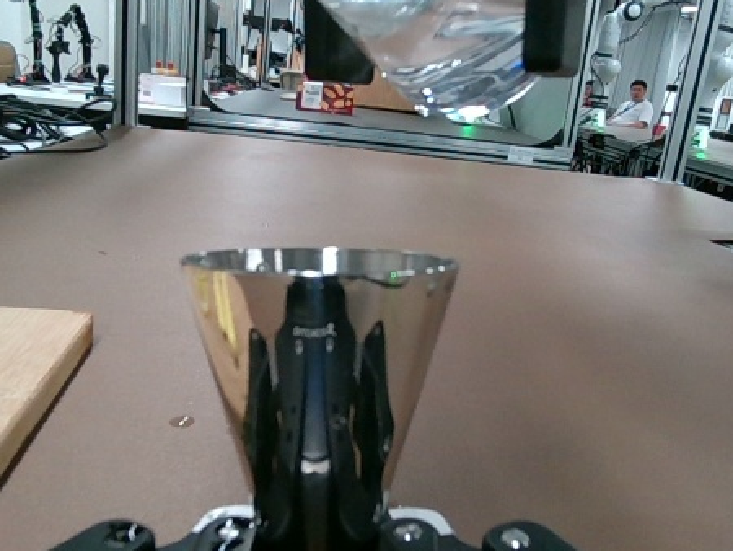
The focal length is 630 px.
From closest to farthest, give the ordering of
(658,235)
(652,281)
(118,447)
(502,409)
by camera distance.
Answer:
1. (118,447)
2. (502,409)
3. (652,281)
4. (658,235)

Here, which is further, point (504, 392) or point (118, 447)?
point (504, 392)

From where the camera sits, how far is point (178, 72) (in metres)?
1.811

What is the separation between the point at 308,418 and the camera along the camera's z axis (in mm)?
102

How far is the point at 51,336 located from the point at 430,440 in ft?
0.622

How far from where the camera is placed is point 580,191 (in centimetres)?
111.8

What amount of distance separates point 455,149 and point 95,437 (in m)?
1.656

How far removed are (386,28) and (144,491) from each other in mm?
189

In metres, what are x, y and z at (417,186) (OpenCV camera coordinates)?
(0.079, -0.138, 0.973)

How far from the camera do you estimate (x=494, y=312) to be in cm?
46.2

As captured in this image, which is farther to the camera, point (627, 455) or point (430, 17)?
point (627, 455)

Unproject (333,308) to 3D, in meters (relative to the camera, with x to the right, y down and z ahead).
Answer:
(-0.005, 0.005, 0.099)

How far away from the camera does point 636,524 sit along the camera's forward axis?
25.0 centimetres

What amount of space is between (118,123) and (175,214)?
0.696 m

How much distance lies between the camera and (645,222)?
896 mm

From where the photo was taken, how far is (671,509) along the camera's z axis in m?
0.261

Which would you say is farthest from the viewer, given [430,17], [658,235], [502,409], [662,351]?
[658,235]

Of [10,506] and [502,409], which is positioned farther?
[502,409]

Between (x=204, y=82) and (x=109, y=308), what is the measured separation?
5.265 ft

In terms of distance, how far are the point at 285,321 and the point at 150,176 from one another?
30.27 inches

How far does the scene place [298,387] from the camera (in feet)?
0.330

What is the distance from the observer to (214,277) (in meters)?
0.103

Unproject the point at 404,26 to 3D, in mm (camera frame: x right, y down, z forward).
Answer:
(13, -86, 215)
